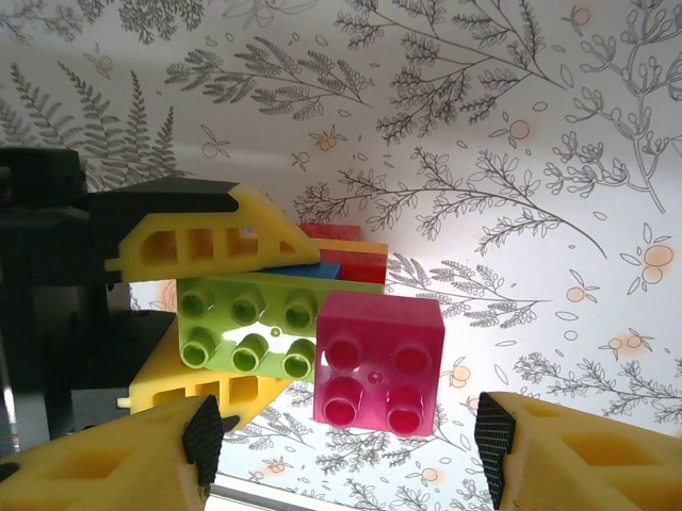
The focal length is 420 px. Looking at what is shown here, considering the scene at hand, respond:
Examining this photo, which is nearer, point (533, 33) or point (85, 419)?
point (85, 419)

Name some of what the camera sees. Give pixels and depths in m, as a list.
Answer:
- magenta brick (380, 362): 0.103 m

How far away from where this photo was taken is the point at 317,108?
213mm

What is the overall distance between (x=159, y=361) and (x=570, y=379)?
207 mm

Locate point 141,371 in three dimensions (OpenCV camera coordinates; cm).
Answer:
(-6.4, 3.7, 13.1)

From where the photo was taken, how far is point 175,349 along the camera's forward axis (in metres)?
0.145

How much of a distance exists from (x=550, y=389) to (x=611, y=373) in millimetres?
32

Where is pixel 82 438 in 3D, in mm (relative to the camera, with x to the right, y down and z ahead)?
(-46, 32, 72)

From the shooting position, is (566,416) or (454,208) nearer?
(566,416)

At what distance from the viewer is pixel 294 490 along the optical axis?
0.869 ft

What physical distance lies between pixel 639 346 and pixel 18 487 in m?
0.256

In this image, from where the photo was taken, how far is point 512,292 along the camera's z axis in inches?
8.63

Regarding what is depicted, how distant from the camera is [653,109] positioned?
0.630ft

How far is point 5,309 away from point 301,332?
78 mm

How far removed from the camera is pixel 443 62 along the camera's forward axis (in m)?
0.200

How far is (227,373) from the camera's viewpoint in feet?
0.450

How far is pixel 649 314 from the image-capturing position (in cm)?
21.2

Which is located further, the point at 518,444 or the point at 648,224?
the point at 648,224
